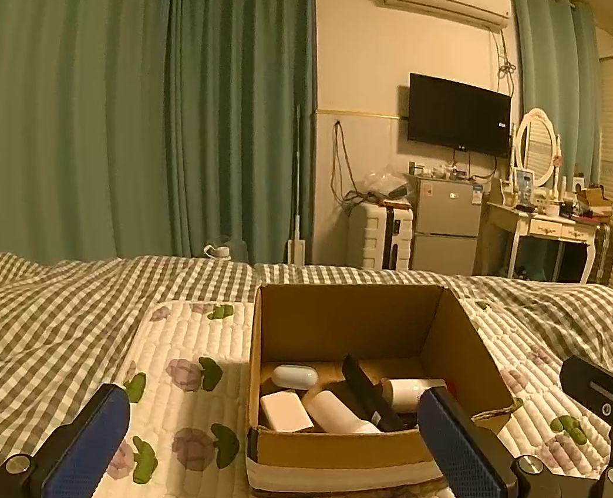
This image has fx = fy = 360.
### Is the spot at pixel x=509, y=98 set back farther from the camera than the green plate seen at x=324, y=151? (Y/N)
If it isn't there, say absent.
absent

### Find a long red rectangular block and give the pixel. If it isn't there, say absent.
absent

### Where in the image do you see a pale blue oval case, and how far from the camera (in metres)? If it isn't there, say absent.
x=295, y=375, 0.36 m

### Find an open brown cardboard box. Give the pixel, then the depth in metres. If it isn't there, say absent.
x=345, y=448, 0.23 m

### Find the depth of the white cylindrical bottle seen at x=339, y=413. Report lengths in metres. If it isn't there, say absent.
0.32

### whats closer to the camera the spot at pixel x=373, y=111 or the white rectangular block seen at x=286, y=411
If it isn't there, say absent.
white rectangular block seen at x=286, y=411

